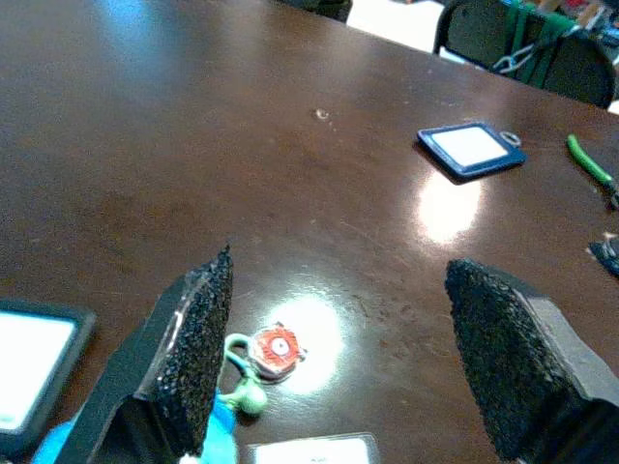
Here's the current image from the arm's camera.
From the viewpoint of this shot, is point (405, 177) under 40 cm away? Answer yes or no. yes
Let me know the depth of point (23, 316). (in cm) 17.9 cm
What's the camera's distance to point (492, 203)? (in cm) 33.0 cm
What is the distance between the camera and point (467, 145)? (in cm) 37.9 cm
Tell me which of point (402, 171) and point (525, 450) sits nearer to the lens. point (525, 450)
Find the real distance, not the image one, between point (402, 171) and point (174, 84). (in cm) 23.2 cm
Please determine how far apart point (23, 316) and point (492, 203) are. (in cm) 32.8 cm
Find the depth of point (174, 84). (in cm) 37.7 cm
